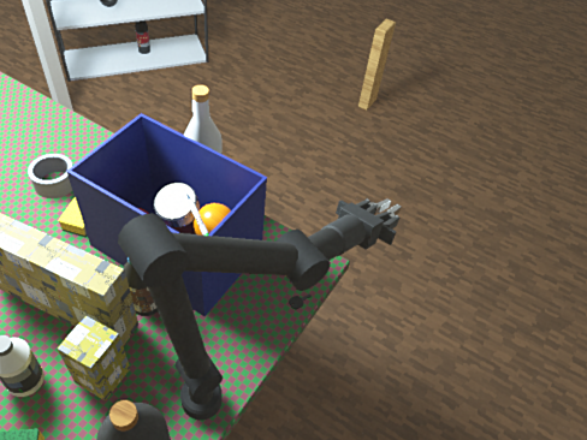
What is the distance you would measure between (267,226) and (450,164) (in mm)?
1430

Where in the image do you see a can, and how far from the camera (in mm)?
(176,204), 1056 mm

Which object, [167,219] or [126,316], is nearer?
[126,316]

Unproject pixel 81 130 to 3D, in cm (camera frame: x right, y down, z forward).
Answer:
(-53.2, -22.4, 136.4)

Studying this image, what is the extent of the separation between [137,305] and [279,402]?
2.589 feet

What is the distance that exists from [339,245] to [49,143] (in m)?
0.910

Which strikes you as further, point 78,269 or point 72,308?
point 72,308

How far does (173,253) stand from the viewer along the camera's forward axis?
0.553m

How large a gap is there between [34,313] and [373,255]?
1.299 meters

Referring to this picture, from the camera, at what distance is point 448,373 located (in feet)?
5.806

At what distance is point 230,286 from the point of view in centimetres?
110.4

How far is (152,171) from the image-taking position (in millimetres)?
1196

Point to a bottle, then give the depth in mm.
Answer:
(16, 366), 854 mm

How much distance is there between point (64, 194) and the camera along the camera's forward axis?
1.217 meters

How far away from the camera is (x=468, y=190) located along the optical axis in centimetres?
232.1

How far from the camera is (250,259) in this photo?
0.631 m

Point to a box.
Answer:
[53, 273]

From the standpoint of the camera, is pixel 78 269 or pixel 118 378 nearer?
pixel 78 269

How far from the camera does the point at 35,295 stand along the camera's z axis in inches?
38.84

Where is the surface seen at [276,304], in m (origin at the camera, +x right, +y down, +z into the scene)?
(-0.035, 0.169, 1.087)
